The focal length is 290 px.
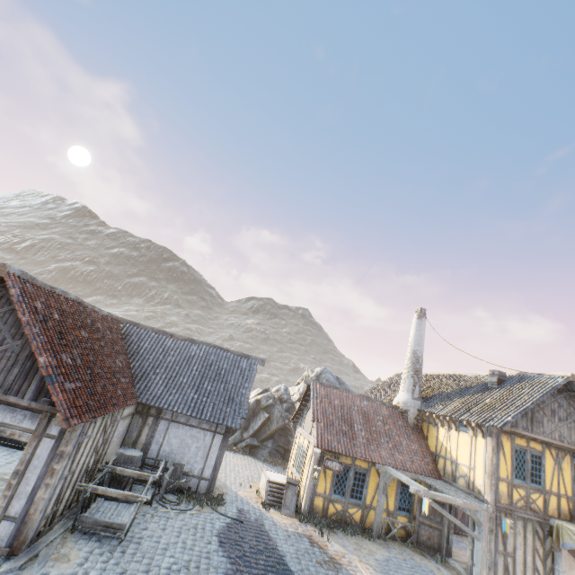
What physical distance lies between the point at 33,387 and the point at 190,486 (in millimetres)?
7847

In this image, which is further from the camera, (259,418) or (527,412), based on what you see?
(259,418)

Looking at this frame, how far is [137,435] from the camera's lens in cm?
1205

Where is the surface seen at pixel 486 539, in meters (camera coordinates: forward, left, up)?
(11.05, -7.65, -9.69)

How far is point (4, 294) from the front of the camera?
7.55 meters

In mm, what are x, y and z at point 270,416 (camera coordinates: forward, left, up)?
(22188, 1283, -9950)

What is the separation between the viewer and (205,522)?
10.1 m

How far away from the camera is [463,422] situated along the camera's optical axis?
1385 centimetres

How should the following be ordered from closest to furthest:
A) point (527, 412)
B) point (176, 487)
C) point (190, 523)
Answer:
point (190, 523)
point (176, 487)
point (527, 412)

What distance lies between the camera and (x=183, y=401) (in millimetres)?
12250

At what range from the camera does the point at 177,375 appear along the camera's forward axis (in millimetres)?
13125

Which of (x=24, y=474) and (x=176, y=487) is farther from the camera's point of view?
(x=176, y=487)

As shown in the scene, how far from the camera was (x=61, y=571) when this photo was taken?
644 centimetres

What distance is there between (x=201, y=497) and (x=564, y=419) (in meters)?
16.1

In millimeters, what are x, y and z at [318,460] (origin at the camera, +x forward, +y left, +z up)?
(12211, -1316, -7346)

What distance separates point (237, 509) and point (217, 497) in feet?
3.13

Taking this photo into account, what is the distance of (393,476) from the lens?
1367 cm

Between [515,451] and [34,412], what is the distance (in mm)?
17251

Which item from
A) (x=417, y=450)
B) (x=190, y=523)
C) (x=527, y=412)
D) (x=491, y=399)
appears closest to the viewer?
(x=190, y=523)

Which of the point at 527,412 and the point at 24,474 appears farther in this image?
the point at 527,412

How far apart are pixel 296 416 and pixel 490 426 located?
982 centimetres

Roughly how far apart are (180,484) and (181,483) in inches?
14.6

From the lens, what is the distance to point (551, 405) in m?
12.9
